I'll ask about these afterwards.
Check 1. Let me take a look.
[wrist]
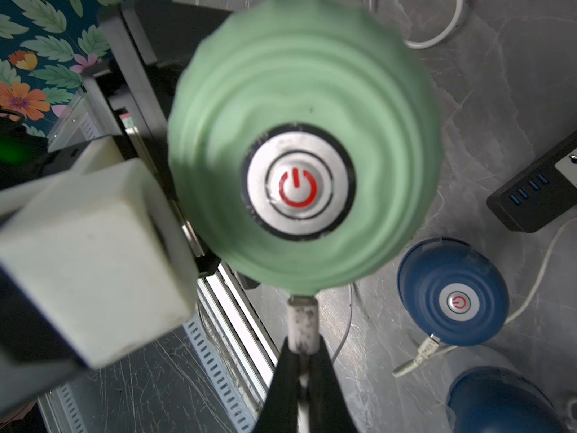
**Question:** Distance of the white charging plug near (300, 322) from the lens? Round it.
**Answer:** It's 0.08 m away.

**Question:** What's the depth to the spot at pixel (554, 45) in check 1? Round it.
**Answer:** About 0.26 m.

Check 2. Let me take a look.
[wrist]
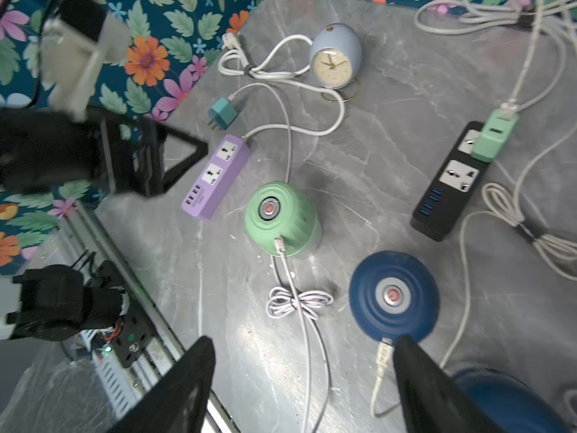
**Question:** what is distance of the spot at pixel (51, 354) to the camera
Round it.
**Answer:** 0.49 m or so.

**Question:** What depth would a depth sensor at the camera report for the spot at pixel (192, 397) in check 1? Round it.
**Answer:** Looks like 0.44 m.

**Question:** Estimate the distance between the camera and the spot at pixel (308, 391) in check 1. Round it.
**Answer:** It's 0.08 m away.

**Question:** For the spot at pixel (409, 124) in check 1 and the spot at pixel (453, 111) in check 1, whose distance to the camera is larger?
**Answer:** It would be the spot at pixel (453, 111) in check 1.

